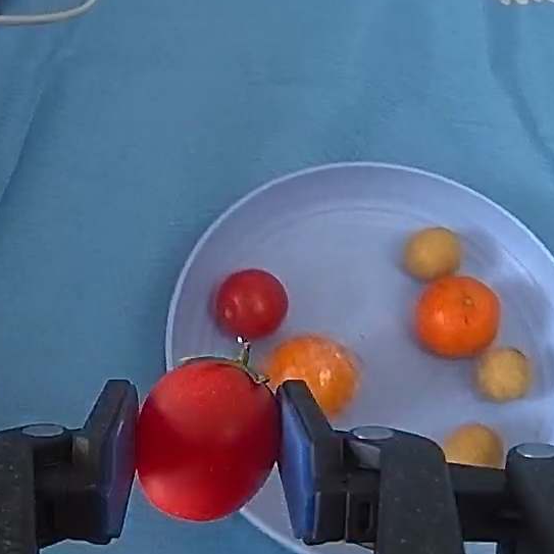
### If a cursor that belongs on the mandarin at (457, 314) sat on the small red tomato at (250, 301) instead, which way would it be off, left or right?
Left

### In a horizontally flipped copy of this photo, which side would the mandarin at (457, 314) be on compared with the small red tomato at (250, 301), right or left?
Left

